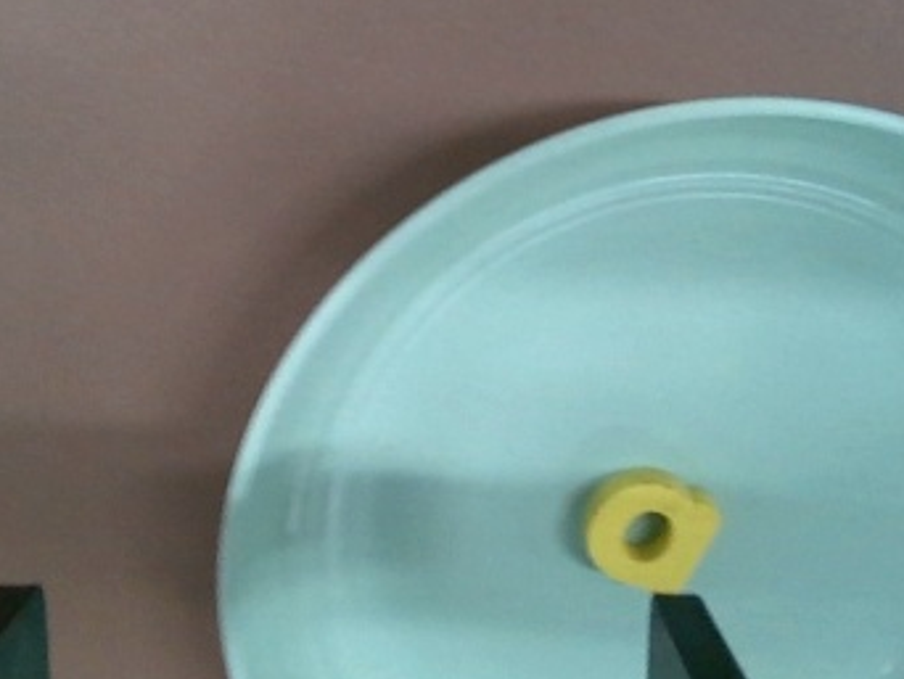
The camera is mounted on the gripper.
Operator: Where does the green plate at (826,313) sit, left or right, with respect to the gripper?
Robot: Right, I think.
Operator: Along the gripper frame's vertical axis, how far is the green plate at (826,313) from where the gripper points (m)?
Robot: It's 0.040 m up.
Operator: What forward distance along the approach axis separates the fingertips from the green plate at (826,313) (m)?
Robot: 0.050 m forward.
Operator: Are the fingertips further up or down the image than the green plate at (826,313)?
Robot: In the image, the fingertips appear further down.
